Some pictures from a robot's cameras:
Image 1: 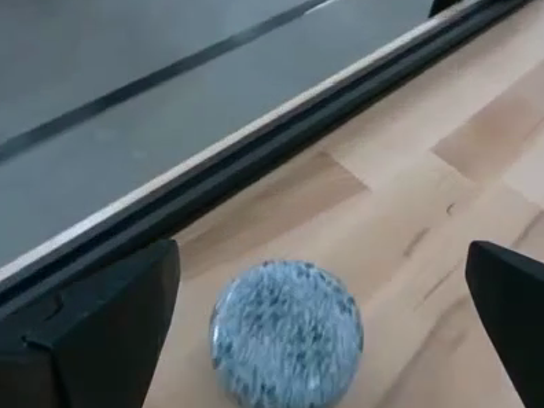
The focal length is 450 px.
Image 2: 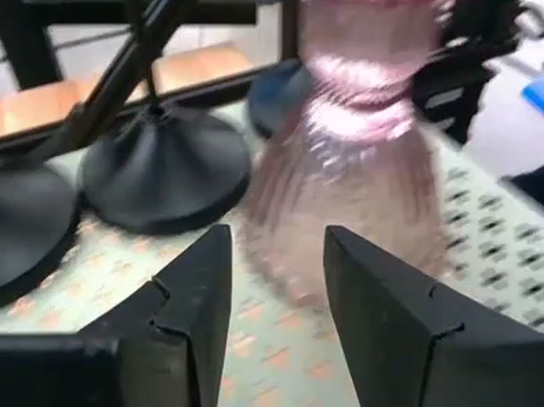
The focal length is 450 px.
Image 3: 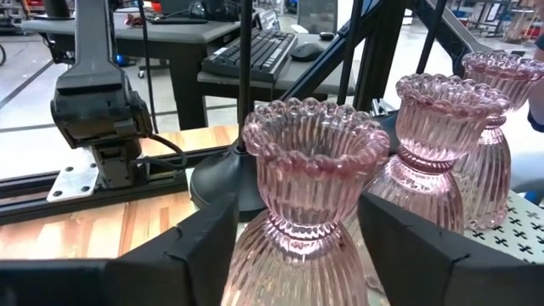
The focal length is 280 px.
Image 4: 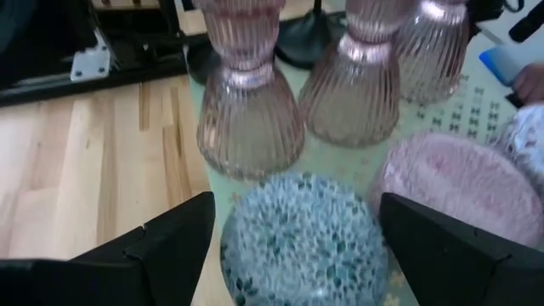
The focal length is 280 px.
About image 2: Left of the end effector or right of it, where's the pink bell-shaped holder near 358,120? Right.
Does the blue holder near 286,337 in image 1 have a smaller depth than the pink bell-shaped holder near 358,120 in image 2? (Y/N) N.
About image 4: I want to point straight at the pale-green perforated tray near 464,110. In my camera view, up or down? Up.
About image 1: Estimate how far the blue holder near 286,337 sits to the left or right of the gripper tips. 10 millimeters left.
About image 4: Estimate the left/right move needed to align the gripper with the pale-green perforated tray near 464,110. 123 millimeters right.
